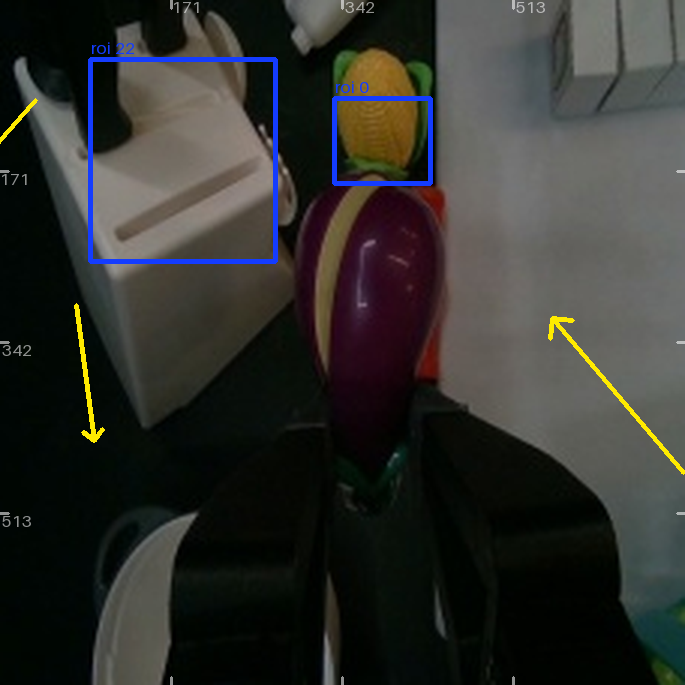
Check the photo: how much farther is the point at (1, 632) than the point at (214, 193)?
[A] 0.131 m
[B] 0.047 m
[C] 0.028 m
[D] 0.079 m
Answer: A
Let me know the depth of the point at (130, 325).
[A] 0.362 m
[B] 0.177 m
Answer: B
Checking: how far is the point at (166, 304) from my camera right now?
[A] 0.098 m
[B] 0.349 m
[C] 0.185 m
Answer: C
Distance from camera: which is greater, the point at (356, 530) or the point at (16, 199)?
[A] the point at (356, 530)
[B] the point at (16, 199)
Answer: B
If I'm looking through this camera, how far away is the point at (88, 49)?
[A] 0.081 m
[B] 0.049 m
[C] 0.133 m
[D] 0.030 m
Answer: C
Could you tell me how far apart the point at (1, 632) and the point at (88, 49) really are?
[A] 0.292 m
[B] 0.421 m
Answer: A
